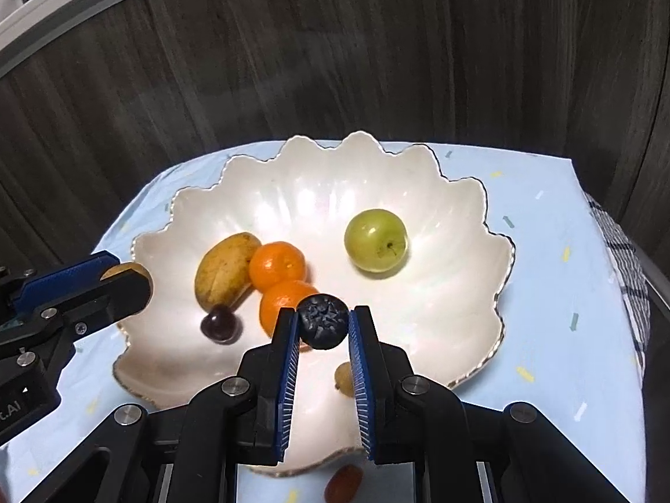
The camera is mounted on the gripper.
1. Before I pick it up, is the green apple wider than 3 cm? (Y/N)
Y.
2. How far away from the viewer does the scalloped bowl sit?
That's 23.9 cm.
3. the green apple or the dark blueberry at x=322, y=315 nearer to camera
The dark blueberry sits closer.
